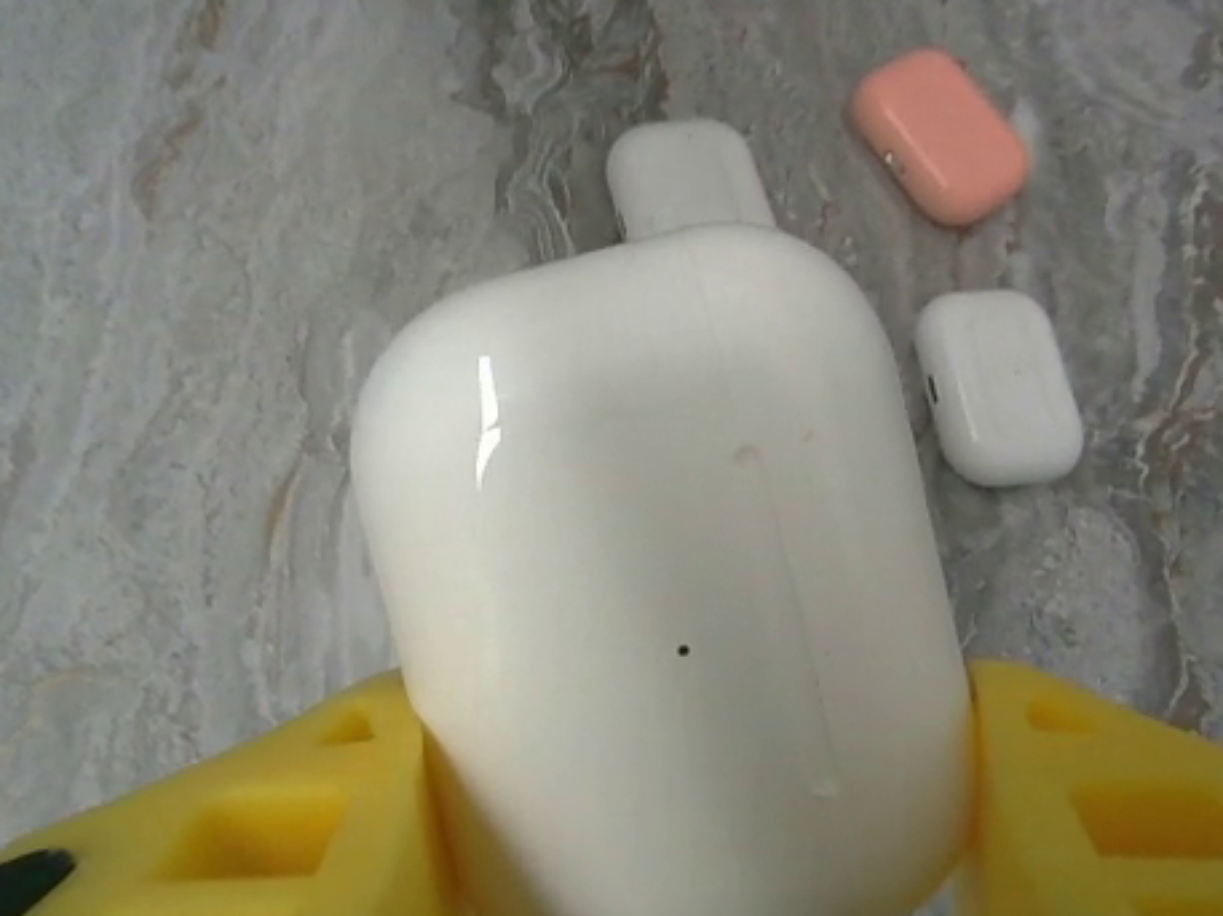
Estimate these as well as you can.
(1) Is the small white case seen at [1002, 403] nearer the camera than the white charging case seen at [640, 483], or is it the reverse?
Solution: The white charging case.
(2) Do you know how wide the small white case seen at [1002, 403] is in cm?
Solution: Around 4.2 centimeters.
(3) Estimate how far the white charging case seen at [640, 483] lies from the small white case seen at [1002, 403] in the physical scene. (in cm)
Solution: Around 24.1 centimeters.
